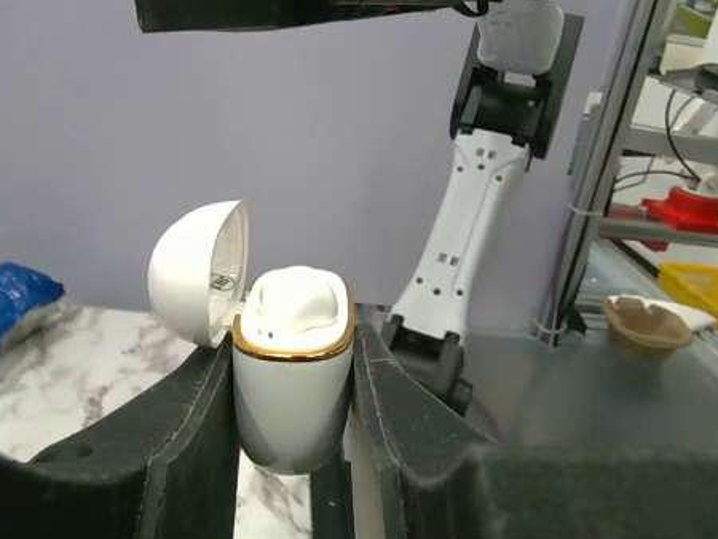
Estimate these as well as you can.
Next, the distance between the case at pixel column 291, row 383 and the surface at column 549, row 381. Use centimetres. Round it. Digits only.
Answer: 71
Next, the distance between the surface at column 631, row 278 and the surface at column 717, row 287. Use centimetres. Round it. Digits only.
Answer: 223
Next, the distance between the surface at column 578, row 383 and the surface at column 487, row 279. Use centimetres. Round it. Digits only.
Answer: 17
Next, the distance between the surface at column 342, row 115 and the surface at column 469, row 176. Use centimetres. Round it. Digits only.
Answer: 25
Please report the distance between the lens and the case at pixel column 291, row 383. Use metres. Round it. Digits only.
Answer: 0.11
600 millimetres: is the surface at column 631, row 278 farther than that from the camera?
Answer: yes
